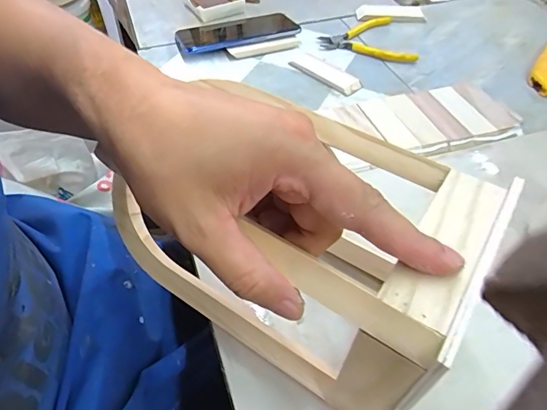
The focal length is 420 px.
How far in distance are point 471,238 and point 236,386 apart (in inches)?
6.72

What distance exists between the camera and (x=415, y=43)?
605 millimetres

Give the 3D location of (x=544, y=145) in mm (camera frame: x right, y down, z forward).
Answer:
(266, -59, 441)

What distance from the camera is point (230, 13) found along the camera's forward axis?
604 mm

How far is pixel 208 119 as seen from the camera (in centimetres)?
18.0

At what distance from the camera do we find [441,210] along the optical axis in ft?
0.727

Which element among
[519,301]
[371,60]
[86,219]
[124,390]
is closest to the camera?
[519,301]

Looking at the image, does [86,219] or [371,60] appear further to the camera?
[371,60]

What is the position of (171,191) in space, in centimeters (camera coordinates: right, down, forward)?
(-4.5, -0.6, 17.9)

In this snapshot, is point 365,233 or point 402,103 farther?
point 402,103

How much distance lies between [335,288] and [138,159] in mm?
105

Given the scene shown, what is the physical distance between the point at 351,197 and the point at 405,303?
0.168ft

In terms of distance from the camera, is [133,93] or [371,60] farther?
[371,60]

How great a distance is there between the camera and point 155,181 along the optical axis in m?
0.181

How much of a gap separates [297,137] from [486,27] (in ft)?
1.918

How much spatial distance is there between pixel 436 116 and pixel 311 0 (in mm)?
322

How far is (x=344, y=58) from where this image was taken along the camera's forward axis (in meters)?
0.564

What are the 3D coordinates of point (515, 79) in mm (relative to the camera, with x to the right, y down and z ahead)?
(293, -154, 541)

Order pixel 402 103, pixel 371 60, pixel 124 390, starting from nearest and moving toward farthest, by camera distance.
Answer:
1. pixel 124 390
2. pixel 402 103
3. pixel 371 60

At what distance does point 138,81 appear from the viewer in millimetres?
193

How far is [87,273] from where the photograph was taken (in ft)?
1.235

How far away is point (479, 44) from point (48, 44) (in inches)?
22.21

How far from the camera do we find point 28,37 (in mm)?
222
